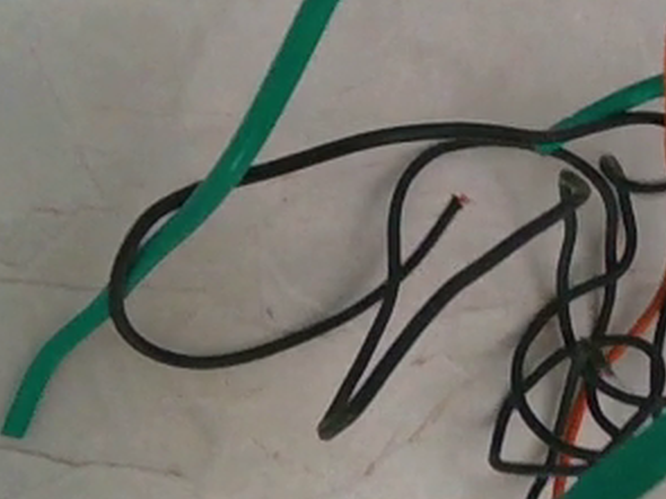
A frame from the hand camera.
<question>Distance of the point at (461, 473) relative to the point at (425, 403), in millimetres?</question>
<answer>14 mm or so.</answer>
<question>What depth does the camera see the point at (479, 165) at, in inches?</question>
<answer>5.3 in or so.</answer>
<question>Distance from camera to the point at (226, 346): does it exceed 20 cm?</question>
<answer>no</answer>
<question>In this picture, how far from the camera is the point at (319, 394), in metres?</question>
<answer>The depth is 0.133 m.</answer>
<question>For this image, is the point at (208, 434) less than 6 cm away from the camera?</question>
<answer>no</answer>
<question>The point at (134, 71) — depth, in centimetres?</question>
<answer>Approximately 11.8 cm.</answer>
